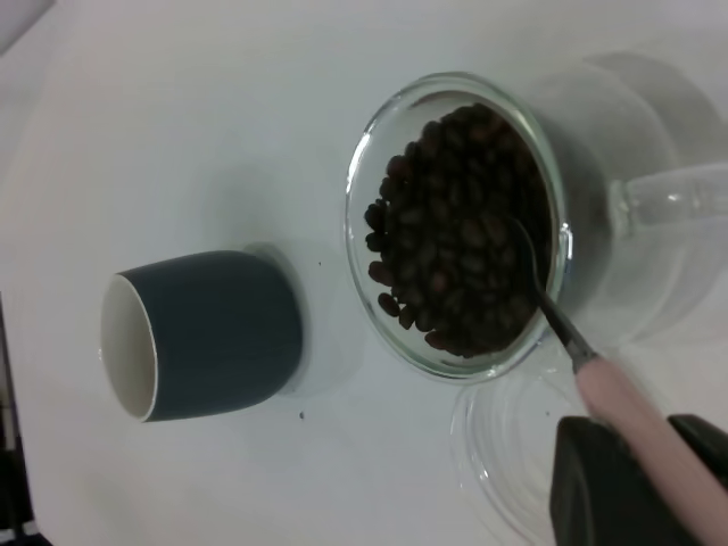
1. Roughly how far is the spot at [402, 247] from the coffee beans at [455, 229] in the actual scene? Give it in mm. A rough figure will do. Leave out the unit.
22
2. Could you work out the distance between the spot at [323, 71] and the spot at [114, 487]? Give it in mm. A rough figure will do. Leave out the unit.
496
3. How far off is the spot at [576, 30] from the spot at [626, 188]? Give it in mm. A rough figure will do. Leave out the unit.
87
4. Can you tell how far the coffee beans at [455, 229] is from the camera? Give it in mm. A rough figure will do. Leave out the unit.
212
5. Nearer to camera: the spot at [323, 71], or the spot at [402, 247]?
spot at [402, 247]
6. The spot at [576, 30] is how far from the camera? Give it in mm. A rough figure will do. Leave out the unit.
247
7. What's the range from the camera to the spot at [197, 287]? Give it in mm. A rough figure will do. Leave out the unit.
362
